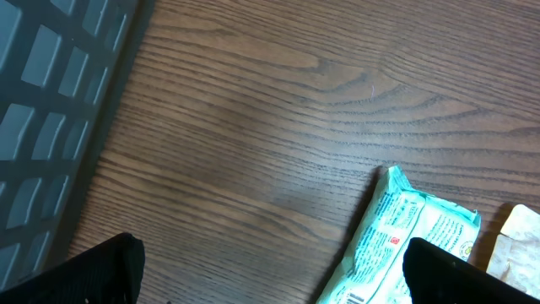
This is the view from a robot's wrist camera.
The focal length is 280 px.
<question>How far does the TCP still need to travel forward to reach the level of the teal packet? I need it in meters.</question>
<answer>Around 0.074 m</answer>
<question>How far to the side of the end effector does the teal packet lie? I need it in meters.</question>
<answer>0.092 m to the right</answer>
